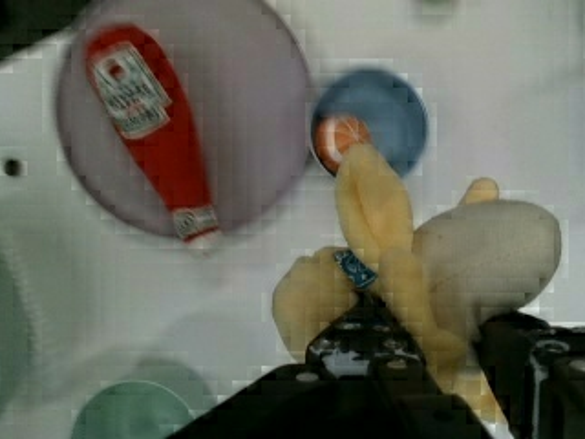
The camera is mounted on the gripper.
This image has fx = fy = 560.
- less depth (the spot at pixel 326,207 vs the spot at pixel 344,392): the spot at pixel 344,392
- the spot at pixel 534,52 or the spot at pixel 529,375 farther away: the spot at pixel 534,52
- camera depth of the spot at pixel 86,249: 54.5cm
